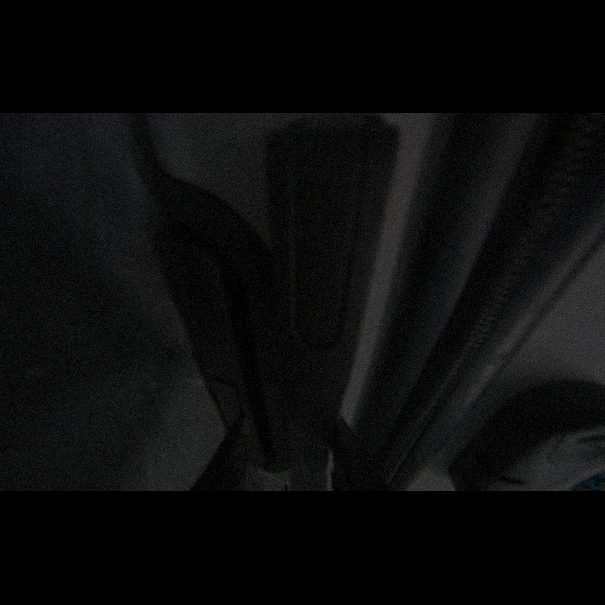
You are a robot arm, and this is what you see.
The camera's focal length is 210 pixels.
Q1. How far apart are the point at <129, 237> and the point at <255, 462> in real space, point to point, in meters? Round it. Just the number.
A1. 0.12

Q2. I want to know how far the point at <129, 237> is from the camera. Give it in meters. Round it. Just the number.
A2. 0.07

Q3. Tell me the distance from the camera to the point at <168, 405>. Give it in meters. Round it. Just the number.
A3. 0.09

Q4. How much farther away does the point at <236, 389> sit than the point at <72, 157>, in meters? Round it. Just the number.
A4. 0.04

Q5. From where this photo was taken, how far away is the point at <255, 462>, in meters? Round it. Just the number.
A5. 0.12

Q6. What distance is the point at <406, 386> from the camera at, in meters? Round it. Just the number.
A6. 0.09

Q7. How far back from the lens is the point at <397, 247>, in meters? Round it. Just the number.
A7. 0.06

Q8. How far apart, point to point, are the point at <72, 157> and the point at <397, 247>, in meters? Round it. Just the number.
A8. 0.09

